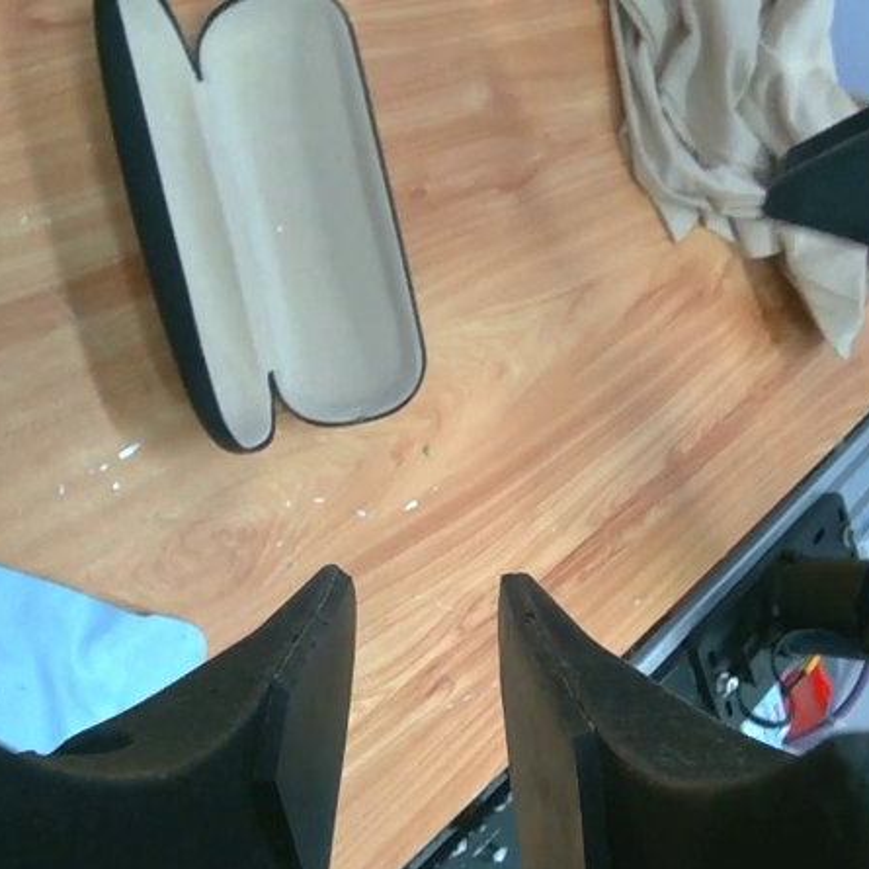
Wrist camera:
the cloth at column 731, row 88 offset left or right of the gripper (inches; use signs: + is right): +6.3
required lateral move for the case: left
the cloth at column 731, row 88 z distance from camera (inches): 18.2
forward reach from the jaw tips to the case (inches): 9.2
